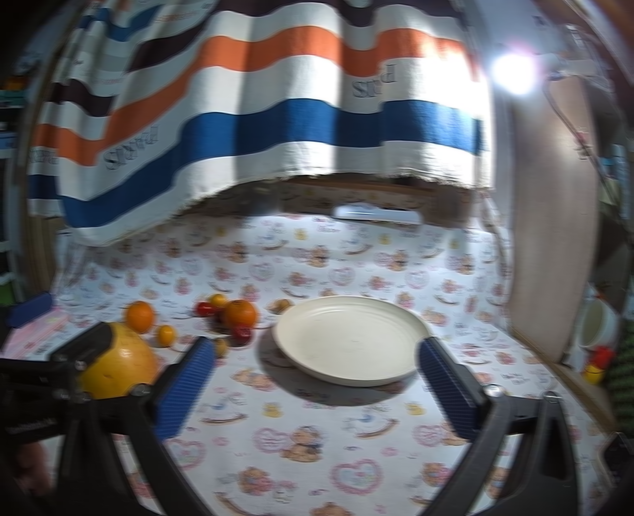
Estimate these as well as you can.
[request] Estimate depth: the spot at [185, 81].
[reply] Maybe 25.6 cm.
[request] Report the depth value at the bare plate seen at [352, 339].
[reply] Its depth is about 29.9 cm.
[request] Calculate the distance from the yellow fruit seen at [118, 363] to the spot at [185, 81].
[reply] Close to 39.2 cm.
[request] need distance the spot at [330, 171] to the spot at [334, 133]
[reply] Roughly 6.2 cm in a straight line.
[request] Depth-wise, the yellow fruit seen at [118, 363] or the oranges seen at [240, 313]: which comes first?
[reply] It's the yellow fruit.
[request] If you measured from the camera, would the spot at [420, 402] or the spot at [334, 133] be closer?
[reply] The spot at [420, 402] sits closer.
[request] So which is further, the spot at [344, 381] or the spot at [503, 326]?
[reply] The spot at [503, 326].
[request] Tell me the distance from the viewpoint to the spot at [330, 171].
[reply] The depth is 34.4 cm.
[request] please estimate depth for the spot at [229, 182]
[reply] Around 30.7 cm.
